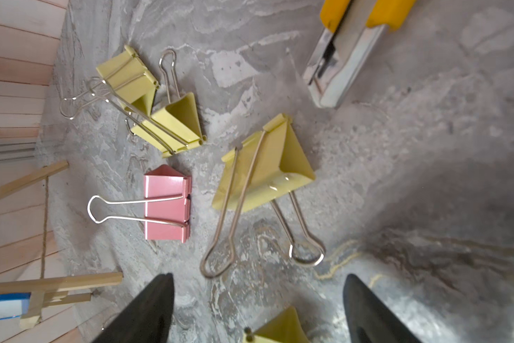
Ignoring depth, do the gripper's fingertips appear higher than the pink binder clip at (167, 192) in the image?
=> no
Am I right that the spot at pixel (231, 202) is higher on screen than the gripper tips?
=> yes
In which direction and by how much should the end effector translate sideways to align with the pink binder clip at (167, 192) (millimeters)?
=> left by 68
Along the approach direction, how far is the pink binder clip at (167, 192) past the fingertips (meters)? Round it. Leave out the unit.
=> 0.08
